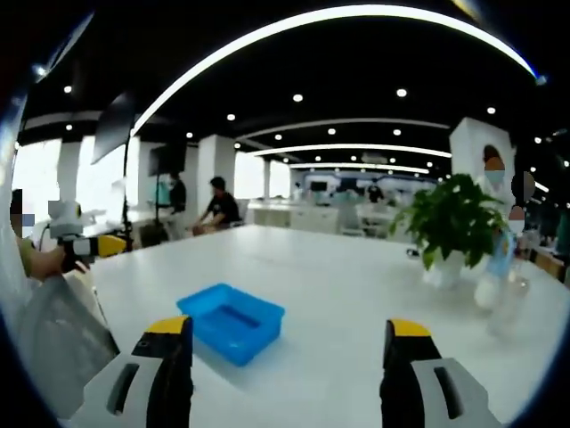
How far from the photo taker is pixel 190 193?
412.1cm

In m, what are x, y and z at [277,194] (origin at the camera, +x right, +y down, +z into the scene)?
(-0.292, -0.963, 5.366)

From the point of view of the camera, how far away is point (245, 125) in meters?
3.482

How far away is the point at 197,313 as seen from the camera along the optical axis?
1.039 ft

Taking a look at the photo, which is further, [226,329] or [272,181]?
[272,181]

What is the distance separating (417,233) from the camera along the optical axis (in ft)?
1.473

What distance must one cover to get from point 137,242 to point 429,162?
6581 millimetres

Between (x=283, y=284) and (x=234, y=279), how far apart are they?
5.48 inches

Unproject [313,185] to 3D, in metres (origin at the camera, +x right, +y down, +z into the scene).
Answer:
(0.752, -1.210, 5.258)

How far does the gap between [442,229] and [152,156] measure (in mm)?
2319

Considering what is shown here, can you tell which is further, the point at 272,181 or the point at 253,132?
the point at 272,181

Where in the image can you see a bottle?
(492, 267)

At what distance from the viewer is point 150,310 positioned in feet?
0.977

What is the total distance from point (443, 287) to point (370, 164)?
4865 millimetres

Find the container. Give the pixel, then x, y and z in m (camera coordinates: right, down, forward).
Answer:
(232, 322), at (-0.103, 0.177, 0.314)

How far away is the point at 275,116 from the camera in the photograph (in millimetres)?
3174

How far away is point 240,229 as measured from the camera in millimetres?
1224

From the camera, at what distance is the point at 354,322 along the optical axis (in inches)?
12.76

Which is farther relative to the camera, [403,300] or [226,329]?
[403,300]
